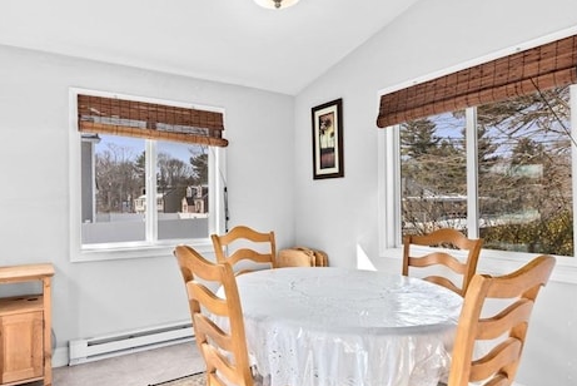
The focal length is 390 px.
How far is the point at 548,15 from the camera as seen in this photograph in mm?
2391

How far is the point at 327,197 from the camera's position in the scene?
3837 mm

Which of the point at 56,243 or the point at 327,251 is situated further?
the point at 327,251

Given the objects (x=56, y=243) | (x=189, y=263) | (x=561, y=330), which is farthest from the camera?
(x=56, y=243)

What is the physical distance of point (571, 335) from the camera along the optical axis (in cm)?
229

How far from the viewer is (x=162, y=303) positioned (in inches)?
131

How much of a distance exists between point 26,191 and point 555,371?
11.7ft

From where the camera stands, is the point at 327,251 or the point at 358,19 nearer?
the point at 358,19

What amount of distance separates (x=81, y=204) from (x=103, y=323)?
97 cm

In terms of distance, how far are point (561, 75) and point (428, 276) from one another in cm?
137

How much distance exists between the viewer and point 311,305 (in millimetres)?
1598

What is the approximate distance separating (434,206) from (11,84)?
10.6 ft

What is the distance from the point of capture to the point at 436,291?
6.13 ft

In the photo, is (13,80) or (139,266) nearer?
(13,80)

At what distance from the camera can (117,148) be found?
127 inches

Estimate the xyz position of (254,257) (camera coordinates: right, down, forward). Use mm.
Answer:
(-235, 439, 2663)

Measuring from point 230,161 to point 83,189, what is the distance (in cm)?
137

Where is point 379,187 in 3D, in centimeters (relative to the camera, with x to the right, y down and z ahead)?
(73, -4, 333)

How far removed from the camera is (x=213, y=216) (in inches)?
148

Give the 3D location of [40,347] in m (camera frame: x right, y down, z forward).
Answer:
(-1.57, 0.98, 2.33)

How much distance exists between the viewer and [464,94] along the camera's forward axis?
2.69 metres

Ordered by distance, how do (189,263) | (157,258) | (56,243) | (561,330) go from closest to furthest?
(189,263)
(561,330)
(56,243)
(157,258)

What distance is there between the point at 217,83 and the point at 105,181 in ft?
4.57
